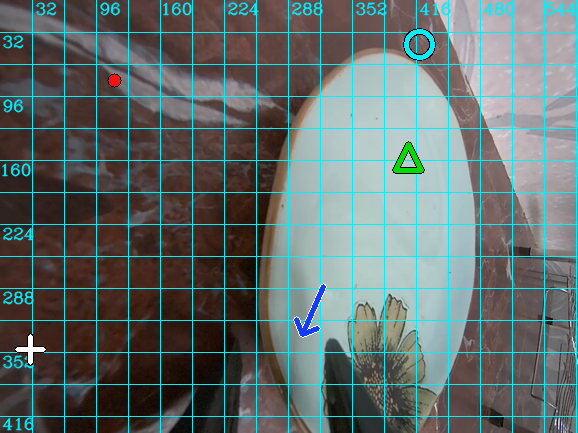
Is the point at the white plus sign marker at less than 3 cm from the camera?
No

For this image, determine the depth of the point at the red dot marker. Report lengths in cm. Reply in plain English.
The camera is separated from the point at the red dot marker by 7.3 cm.

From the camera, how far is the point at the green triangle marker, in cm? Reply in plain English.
Along the camera's viewing axis, the point at the green triangle marker is 15.3 cm out.

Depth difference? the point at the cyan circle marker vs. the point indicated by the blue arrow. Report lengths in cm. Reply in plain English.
Depth-wise, the point at the cyan circle marker exceeds the point indicated by the blue arrow by 7.9 cm.

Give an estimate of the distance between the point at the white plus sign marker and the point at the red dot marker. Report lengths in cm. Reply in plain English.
The straight-line distance between the point at the white plus sign marker and the point at the red dot marker is 7.4 cm.

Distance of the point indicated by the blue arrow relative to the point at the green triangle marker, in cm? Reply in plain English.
A straight line from the point at the green triangle marker to the point indicated by the blue arrow would be 11.8 cm long.

